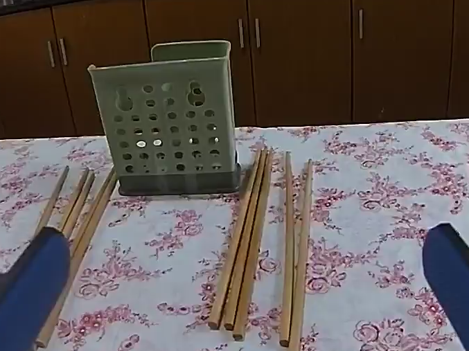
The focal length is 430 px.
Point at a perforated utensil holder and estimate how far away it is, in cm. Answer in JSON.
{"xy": [167, 113], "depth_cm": 39.5}
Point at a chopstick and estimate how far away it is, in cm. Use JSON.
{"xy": [251, 178], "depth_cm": 44.0}
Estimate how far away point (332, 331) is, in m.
0.258
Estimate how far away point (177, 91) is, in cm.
38.4
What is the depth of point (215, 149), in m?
0.417
